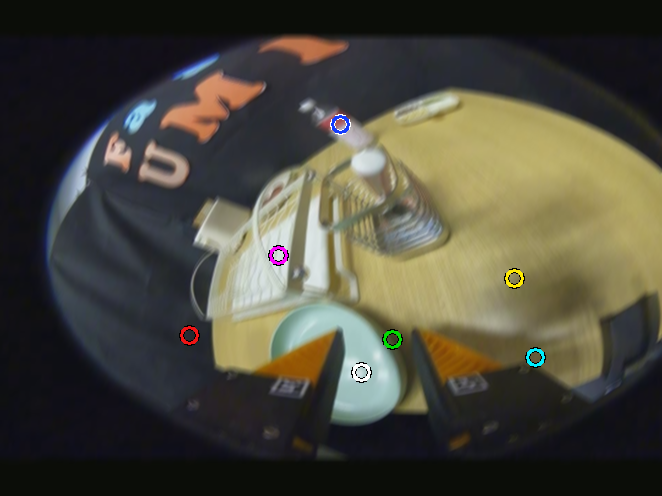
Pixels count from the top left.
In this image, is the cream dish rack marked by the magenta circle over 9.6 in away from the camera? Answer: Yep.
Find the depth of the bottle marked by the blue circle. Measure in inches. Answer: In camera coordinates, the bottle marked by the blue circle has a depth of 14.7 in.
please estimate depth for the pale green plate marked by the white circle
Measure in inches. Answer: In camera coordinates, the pale green plate marked by the white circle has a depth of 8.4 in.
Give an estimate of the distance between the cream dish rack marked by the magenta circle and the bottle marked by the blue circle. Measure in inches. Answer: In the real scene, the cream dish rack marked by the magenta circle and the bottle marked by the blue circle are separated by 12.7 in, point to point.
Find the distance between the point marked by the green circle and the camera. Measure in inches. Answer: The camera sees the point marked by the green circle at a depth of 8.1 in.
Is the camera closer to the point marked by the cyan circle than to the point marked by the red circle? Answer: Yep.
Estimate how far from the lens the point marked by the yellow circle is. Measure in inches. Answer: In this image, the depth of the point marked by the yellow circle is roughly 5.6 in.
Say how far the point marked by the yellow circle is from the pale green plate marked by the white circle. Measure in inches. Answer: The point marked by the yellow circle and the pale green plate marked by the white circle are 7.6 in apart.
